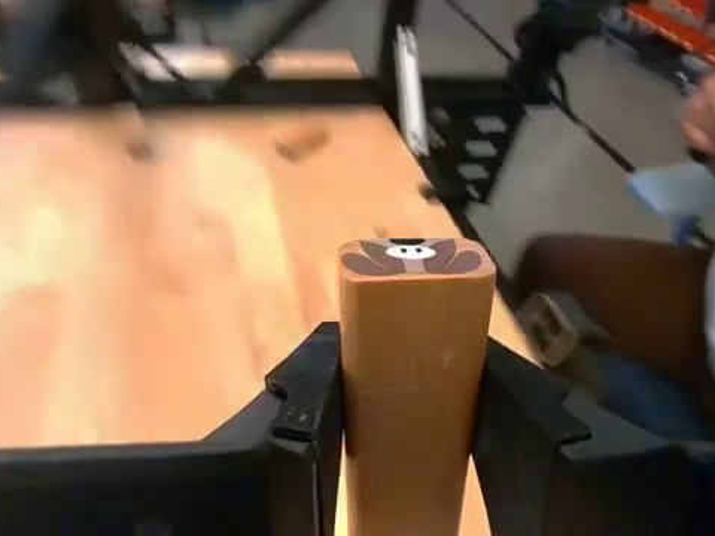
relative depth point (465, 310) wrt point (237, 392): -27 cm
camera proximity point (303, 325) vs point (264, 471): point (264, 471)
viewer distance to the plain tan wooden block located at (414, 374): 8 cm
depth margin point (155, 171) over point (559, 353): 13 cm
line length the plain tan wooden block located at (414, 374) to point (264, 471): 4 cm
